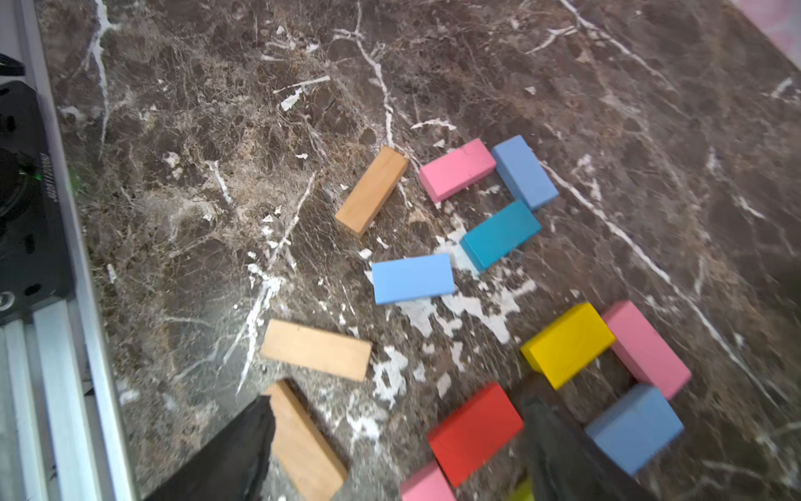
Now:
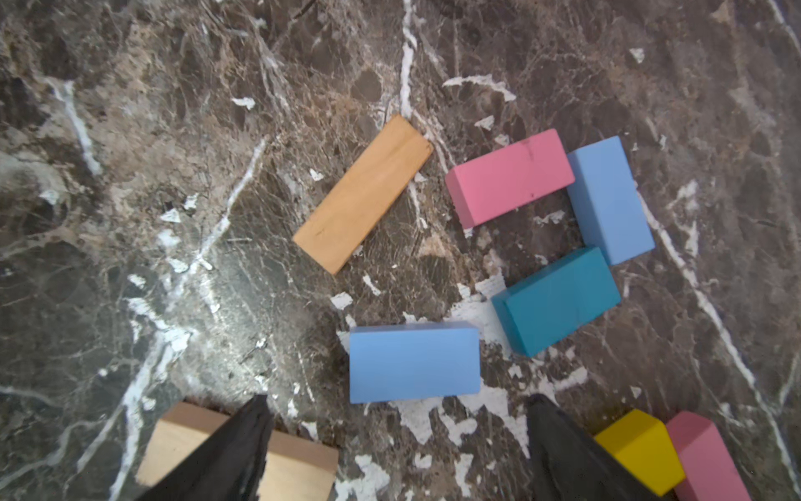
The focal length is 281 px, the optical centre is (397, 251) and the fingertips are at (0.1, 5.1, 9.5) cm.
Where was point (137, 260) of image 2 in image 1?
[251, 244]
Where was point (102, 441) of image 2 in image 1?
[236, 346]
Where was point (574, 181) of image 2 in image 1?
[496, 164]
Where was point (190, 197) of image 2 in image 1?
[277, 208]
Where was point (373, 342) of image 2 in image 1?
[385, 266]
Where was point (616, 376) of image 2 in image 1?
[558, 284]
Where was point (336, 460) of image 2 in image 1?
[371, 348]
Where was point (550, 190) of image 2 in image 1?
[481, 171]
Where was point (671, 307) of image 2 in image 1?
[590, 234]
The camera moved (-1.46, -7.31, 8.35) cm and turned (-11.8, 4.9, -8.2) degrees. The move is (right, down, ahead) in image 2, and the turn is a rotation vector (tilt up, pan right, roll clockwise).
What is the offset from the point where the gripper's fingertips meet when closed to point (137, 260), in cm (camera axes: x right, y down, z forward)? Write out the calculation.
In image 1: (251, 244)
Lens distortion: small
With the camera's turn undone = (251, 244) rotated by (11.8, -4.9, 8.2) degrees = (220, 158)
Parallax in y = 158 - 260 = -102 px
Pixels from centre = 158 - 251 = -93 px
Depth = (focal length * move down - pixels from centre * move ahead) / parallax = (281 * (-7.31) - (-93) * 8.35) / (-102) = (-2054.11 - (-776.55)) / (-102) = -1277.56 / (-102) = 12.5 cm
Right of the camera = (x - centre x) * depth / focal length = (137 - 397) * 12.5 / 281 = -11.6 cm
Down from the camera = (y - centre y) * depth / focal length = (260 - 251) * 12.5 / 281 = 0.4 cm
From the fingertips = (right, down, depth) - fingertips = (-11.6, 0.4, 12.5) - (0.1, 5.1, 9.5) = (-11.7, -4.7, 3.0) cm
Would the fingertips close on that exact spot? no
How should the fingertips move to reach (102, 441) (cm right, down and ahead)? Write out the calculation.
In image 1: (236, 346)
Lens distortion: small
With the camera's turn undone = (236, 346) rotated by (11.8, -4.9, 8.2) degrees = (201, 263)
Parallax in y = 263 - 441 = -178 px
Pixels from centre = 263 - 251 = 12 px
Depth = (focal length * move down - pixels from centre * move ahead) / parallax = (281 * (-7.31) - 12 * 8.35) / (-178) = (-2054.11 - 100.2) / (-178) = -2154.31 / (-178) = 12.1 cm
Right of the camera: about -12.7 cm
Down from the camera: about 7.7 cm
From the fingertips = (right, down, depth) - fingertips = (-12.7, 7.7, 12.1) - (0.1, 5.1, 9.5) = (-12.8, 2.6, 2.6) cm
Would the fingertips close on that exact spot? no
